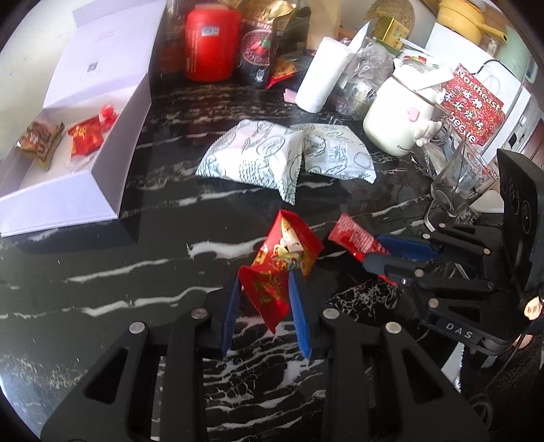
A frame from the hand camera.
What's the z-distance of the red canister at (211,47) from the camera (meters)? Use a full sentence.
Looking through the camera, the red canister at (211,47) is about 0.270 meters away.

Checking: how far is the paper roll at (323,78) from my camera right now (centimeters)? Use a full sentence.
Along the camera's viewing axis, the paper roll at (323,78) is 26.3 centimeters out.

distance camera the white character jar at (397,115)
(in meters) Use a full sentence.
The distance from the camera to the white character jar at (397,115) is 0.232 meters.

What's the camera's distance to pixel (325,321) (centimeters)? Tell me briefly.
From the lens, pixel (325,321) is about 7.2 centimeters away.

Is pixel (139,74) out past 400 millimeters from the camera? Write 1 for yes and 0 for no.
0

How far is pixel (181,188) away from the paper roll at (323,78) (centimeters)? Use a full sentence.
A straight line from pixel (181,188) to the paper roll at (323,78) would be 26.5 centimeters long.

